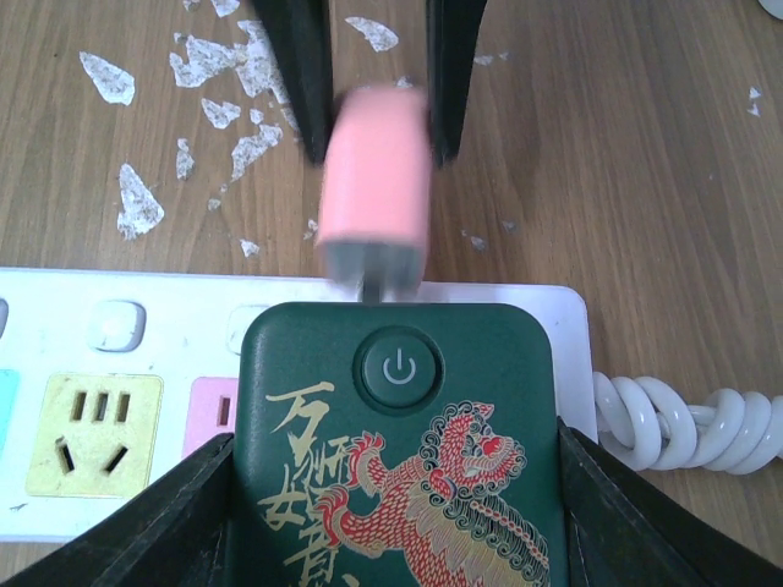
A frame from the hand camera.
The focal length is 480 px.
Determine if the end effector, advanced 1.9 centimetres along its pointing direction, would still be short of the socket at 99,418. Yep
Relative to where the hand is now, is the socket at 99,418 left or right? left
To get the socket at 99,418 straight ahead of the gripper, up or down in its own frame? Down
